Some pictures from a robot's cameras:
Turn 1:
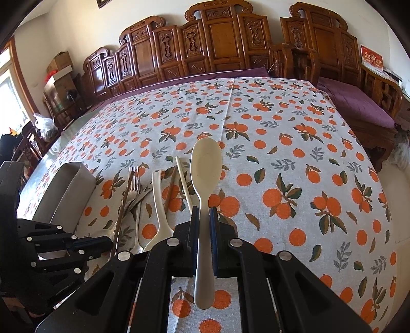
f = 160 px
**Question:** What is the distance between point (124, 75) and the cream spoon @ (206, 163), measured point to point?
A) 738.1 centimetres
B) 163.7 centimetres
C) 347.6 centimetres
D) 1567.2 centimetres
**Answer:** B) 163.7 centimetres

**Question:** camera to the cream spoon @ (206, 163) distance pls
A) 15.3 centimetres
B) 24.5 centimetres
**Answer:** A) 15.3 centimetres

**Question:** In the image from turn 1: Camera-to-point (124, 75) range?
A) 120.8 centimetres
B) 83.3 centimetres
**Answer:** A) 120.8 centimetres

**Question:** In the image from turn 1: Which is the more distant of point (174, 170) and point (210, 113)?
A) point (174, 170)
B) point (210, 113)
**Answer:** B) point (210, 113)

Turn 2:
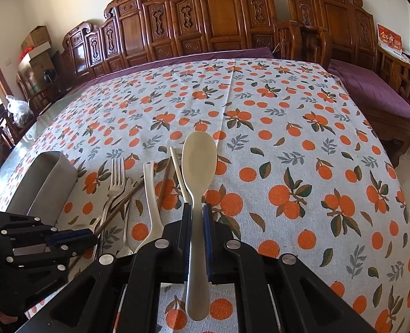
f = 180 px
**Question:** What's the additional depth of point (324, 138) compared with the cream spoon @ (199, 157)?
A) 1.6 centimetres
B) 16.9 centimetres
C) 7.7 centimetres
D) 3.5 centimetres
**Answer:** C) 7.7 centimetres

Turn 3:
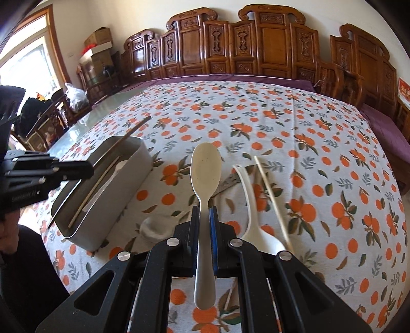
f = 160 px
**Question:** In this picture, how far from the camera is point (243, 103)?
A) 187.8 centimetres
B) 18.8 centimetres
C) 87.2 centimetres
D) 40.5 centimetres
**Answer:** D) 40.5 centimetres

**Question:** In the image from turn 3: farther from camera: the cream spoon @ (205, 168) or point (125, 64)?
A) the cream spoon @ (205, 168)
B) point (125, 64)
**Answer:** B) point (125, 64)

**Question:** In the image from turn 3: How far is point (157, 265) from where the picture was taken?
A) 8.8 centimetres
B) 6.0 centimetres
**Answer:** B) 6.0 centimetres

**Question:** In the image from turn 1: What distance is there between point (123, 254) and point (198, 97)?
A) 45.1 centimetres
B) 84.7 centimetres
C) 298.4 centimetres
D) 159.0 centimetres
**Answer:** A) 45.1 centimetres

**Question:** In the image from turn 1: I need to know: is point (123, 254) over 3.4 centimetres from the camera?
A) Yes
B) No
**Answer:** A) Yes

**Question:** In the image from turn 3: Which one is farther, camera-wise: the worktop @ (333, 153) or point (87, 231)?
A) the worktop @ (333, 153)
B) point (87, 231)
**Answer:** A) the worktop @ (333, 153)

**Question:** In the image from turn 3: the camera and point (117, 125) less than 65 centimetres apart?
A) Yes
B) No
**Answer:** A) Yes

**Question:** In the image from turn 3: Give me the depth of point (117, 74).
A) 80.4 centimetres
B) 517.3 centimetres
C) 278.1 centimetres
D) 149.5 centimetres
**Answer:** D) 149.5 centimetres

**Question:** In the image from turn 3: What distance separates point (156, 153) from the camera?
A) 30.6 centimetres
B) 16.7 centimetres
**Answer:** A) 30.6 centimetres

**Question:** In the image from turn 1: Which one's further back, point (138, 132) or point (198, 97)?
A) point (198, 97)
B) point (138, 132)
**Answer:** A) point (198, 97)

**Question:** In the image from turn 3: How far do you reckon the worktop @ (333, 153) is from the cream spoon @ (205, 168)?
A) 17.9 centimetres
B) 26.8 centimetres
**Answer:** B) 26.8 centimetres

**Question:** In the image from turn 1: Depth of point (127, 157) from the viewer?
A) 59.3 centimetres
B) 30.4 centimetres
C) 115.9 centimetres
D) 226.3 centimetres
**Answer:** B) 30.4 centimetres

